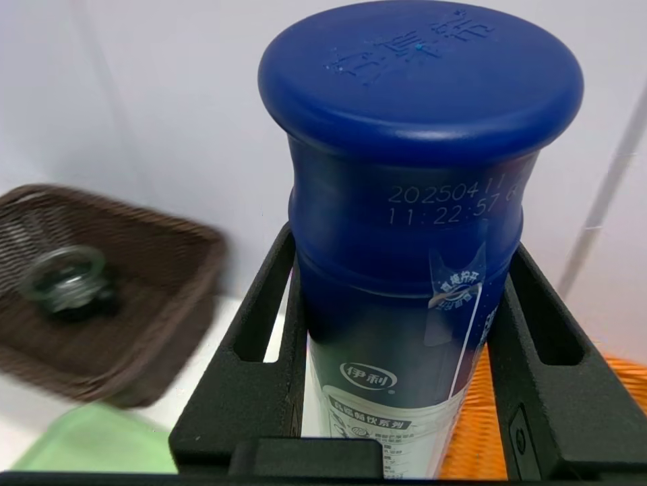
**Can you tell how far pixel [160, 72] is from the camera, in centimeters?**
It's 36.8 centimeters away.

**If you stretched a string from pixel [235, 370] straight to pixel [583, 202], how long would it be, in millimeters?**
Best guess: 284 millimeters.

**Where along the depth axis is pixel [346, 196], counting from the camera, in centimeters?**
Looks like 6.7 centimeters.

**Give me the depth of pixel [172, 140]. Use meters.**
I'd estimate 0.410 meters.

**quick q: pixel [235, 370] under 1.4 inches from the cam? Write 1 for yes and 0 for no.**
0

